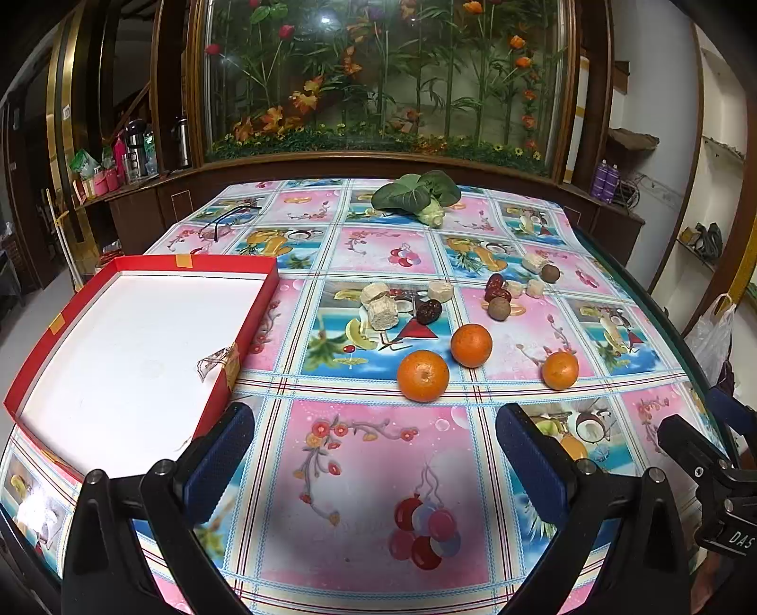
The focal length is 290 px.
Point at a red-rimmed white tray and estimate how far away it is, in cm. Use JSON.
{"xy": [154, 306], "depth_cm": 24.5}
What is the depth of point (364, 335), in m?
0.245
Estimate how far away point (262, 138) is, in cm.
107.9
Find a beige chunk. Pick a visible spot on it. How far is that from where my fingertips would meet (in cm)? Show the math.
Where the fingertips would meet: pixel (374, 396), depth: about 13.1 cm
Beige chunk: pixel (382, 310), depth: about 23.7 cm
Forward = object depth - fingertip depth = 23.7 - 13.1 = 10.6 cm
Right of the fingertips: about 0.6 cm
Down from the fingertips: about -4.3 cm
Straight-line distance = sqrt(forward^2 + right^2 + down^2) = sqrt(10.6^2 + 0.6^2 + (-4.3)^2) = 11.5 cm
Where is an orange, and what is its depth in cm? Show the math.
Position in the image: (421, 372)
Opposite edges: (397, 376), (449, 376)
Size in the image = 449 - 397 = 52 px
Actual size: about 3.4 cm
Depth = focal length * actual size / size in the image = 290 * 3.4 / 52 = 19.0 cm
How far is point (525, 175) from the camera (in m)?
1.106
